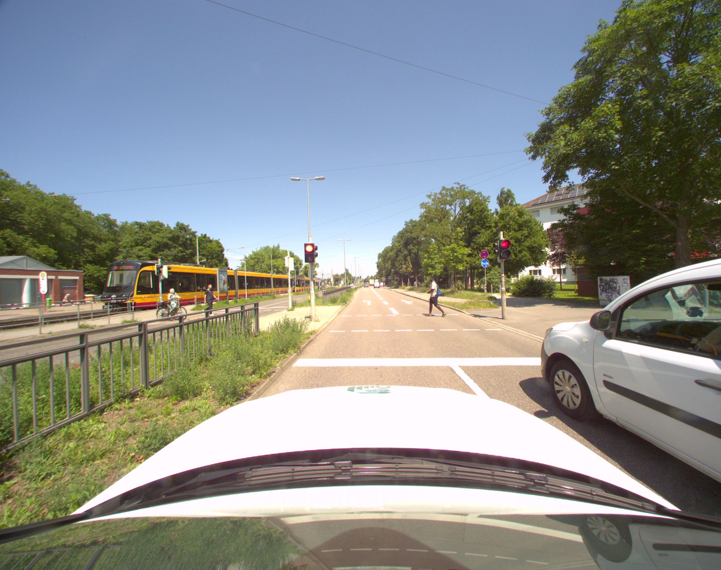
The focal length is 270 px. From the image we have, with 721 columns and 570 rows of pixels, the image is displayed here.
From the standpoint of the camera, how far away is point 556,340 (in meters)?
3.18

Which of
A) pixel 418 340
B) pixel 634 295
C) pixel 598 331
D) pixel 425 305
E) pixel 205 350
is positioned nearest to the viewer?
pixel 634 295

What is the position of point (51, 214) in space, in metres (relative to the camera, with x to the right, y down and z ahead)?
(-55.06, -11.88, 47.36)

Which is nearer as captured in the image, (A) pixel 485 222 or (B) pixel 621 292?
(B) pixel 621 292

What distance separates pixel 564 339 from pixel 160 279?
60.5 feet

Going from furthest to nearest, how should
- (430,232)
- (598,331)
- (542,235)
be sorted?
(430,232) → (542,235) → (598,331)

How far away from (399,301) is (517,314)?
11472 mm

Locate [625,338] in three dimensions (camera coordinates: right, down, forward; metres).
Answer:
(2.29, 0.48, 2.37)

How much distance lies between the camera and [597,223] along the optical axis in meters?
13.7

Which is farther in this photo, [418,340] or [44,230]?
[44,230]

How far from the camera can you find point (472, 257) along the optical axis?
36.0m

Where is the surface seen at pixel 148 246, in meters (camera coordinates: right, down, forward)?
(-44.18, -7.43, 55.04)

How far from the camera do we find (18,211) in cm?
4408

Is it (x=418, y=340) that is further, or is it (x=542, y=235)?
(x=542, y=235)

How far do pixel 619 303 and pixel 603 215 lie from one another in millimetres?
15695

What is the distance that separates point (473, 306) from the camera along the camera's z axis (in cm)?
1384

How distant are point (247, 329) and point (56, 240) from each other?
232ft

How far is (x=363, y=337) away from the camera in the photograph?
771 centimetres

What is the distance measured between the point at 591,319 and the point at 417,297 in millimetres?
23166

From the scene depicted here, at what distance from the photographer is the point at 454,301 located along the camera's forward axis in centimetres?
1869

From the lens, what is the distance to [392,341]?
6.97 meters

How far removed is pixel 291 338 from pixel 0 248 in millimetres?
65204

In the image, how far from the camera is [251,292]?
1312 inches
